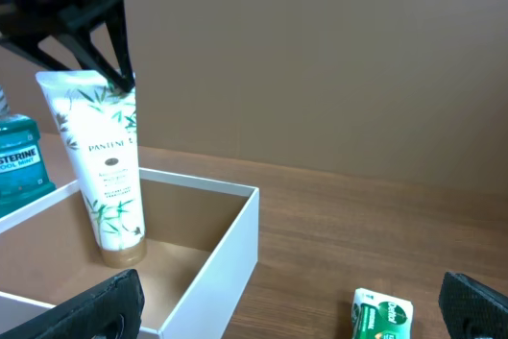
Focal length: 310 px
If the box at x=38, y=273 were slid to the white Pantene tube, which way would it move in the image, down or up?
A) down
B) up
B)
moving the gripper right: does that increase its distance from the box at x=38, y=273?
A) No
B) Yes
B)
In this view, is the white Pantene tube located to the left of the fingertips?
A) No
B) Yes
B)
